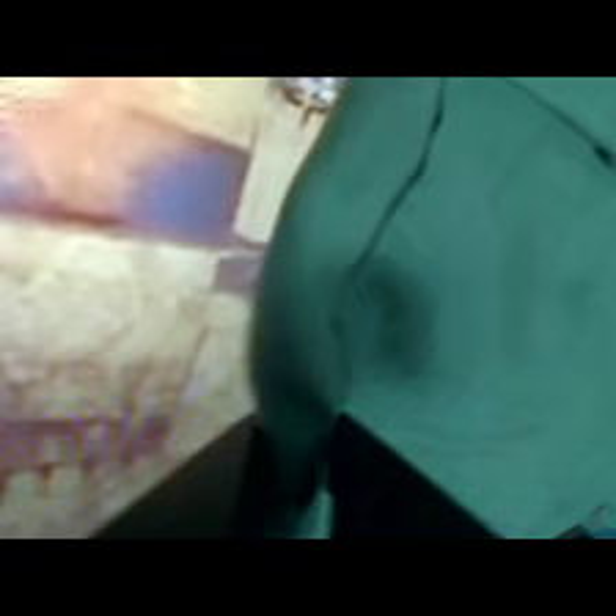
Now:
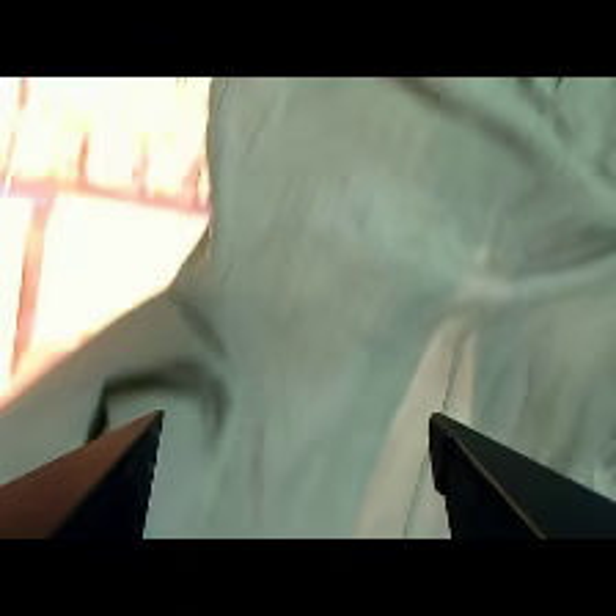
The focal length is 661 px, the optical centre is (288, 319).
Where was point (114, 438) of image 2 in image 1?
on the gripper
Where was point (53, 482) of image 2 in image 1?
on the gripper
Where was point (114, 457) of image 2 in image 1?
on the gripper
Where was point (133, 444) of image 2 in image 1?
on the gripper
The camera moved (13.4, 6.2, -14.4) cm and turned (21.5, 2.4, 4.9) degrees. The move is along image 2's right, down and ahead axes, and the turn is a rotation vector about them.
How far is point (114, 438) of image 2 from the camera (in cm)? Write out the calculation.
Match in image 1: it moves with the camera, so can't triangulate
Depth by eye ≈ 14.8 cm
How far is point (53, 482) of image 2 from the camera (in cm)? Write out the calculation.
Match in image 1: it moves with the camera, so can't triangulate
Depth by eye ≈ 12.3 cm
